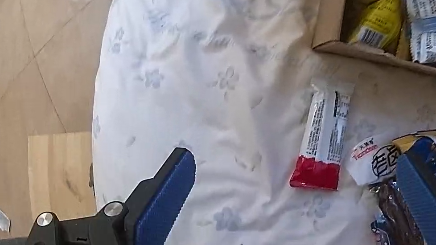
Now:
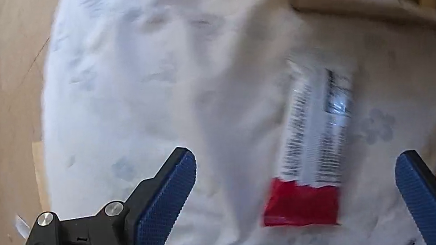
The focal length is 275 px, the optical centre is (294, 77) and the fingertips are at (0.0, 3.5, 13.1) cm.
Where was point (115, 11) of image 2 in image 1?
[180, 31]
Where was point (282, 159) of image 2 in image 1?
[307, 143]
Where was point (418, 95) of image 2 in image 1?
[392, 113]
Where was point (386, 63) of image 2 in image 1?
[372, 90]
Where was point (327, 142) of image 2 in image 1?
[334, 135]
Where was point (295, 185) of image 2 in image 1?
[313, 161]
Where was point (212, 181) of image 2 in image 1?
[254, 158]
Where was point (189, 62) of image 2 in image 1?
[247, 76]
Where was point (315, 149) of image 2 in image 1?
[326, 139]
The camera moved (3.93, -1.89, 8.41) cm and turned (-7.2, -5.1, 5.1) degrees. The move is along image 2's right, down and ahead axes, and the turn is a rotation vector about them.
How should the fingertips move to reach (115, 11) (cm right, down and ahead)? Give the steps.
In image 1: (180, 31)
Lens distortion: too large to triangulate
Depth by eye ≈ 16.9 cm
Right of the camera ≈ -13.3 cm
Down from the camera ≈ -4.9 cm
From the fingertips = (right, down, depth) - fingertips = (-13.3, -4.9, 16.9) - (0.0, 3.5, 13.1) = (-13.3, -8.4, 3.8) cm
Is that point where the fingertips would close? no
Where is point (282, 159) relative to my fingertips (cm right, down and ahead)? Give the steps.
In image 1: (307, 143)
Lens distortion: small
Corrected for the turn = (307, 143) rotated by (7.2, 5.1, -5.1) degrees = (335, 105)
Disparity in y = 105 - 159 = -54 px
Pixels from centre = 105 - 77 = 28 px
Depth = (focal length * move down - pixels from centre * move ahead) / disparity = (275 * (-1.89) - 28 * 8.41) / (-54) = (-519.75 - 235.48) / (-54) = -755.23 / (-54) = 14.0 cm
Right of the camera = (x - centre x) * depth / focal length = (282 - 294) * 14.0 / 275 = -0.6 cm
Down from the camera = (y - centre y) * depth / focal length = (159 - 77) * 14.0 / 275 = 4.2 cm
From the fingertips = (right, down, depth) - fingertips = (-0.6, 4.2, 14.0) - (0.0, 3.5, 13.1) = (-0.6, 0.7, 0.9) cm
Is that point where the fingertips would close? maybe
